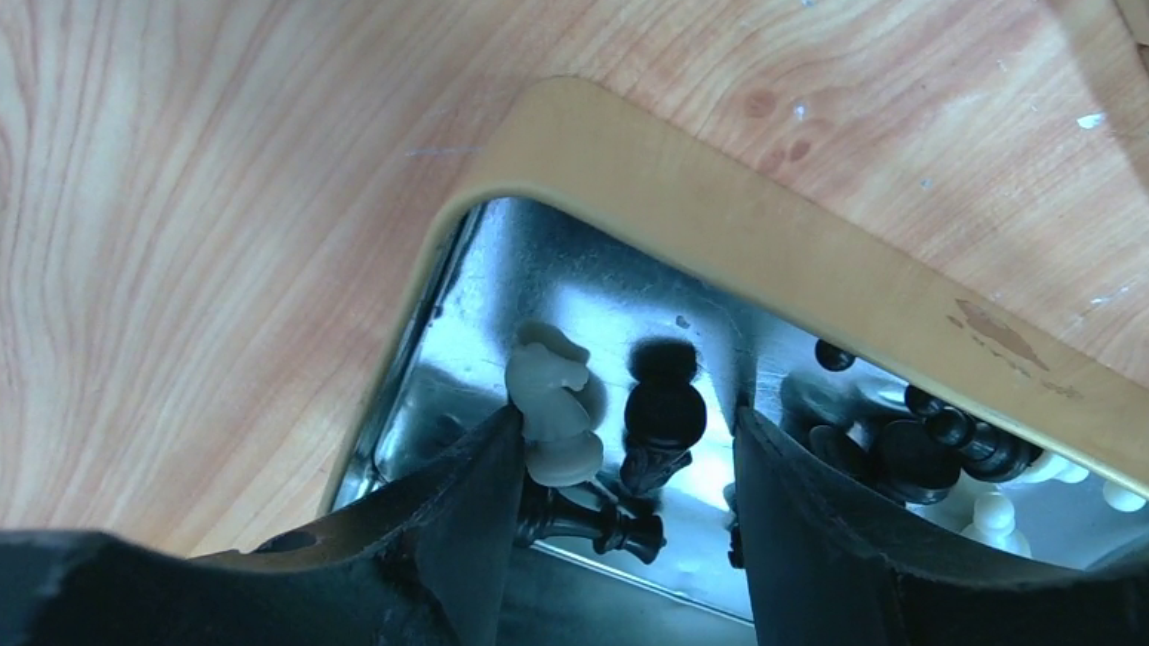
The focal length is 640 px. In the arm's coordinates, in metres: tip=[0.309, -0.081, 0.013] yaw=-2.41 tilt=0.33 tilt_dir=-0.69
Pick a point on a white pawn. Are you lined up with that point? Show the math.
White pawn: pixel (992, 510)
Spot straight below the gripper: (629, 420)
Error right in the picture ≈ 0.089 m
Error up in the picture ≈ -0.021 m
Picture right, in the arm's axes = (cos(yaw), sin(yaw)) = (cos(-2.41), sin(-2.41)) = (-0.744, -0.668)
Picture up, in the arm's axes = (-sin(yaw), cos(yaw)) = (0.668, -0.744)
Move = error right × picture right + error up × picture up = 0.089 × (-0.744, -0.668) + (-0.021) × (0.668, -0.744) = (-0.080, -0.044) m
Target = tip + move = (0.309, -0.081) + (-0.080, -0.044) = (0.229, -0.125) m
Distance to move = √((-0.080)² + (-0.044)²) = 0.091 m
Lined up (within 0.02 m)? 0.091 ≥ 0.02, so no
